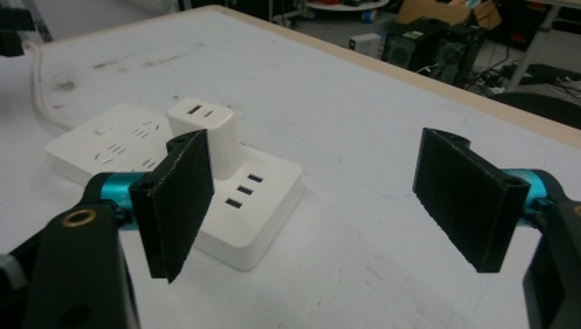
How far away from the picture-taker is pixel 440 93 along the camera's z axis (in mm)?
390

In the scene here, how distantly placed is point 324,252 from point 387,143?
0.488 ft

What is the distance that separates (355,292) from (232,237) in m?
0.088

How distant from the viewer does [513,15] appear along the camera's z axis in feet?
7.006

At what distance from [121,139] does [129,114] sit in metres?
0.040

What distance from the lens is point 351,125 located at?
333mm

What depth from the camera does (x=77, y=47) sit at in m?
0.500

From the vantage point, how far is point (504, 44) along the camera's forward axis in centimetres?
224.9

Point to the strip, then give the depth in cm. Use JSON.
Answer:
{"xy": [240, 199], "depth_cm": 21.4}

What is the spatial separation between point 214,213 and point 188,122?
64 millimetres

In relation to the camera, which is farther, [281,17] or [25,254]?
[281,17]

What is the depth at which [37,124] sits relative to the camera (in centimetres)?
33.3

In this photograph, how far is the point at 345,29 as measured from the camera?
8.606 feet

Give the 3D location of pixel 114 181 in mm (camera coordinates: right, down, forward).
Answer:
(-49, 5, 83)

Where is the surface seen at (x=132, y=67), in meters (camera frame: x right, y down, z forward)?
(-0.235, -0.143, 0.441)

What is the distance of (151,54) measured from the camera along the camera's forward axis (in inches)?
18.84

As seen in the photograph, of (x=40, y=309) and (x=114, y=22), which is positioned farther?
(x=114, y=22)

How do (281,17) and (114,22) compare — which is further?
(281,17)
